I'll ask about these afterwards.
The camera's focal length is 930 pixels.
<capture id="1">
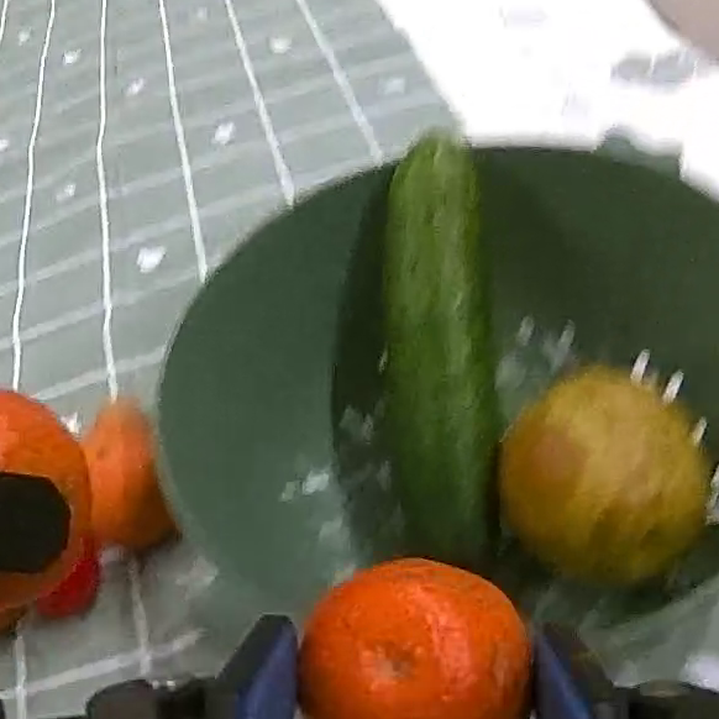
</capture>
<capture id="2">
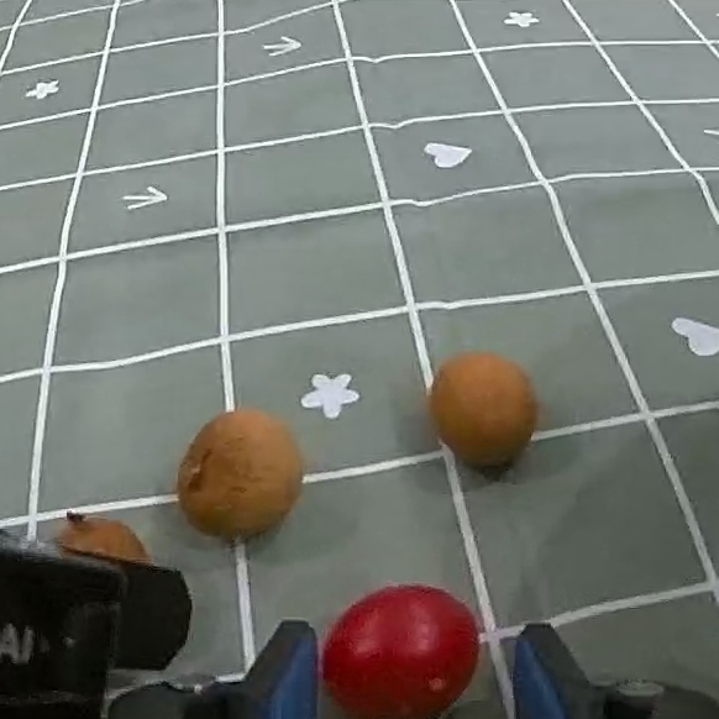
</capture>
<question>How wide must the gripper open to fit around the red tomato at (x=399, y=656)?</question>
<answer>about 3.0 cm</answer>
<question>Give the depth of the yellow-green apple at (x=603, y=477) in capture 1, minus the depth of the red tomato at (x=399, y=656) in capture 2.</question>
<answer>9.4 cm</answer>
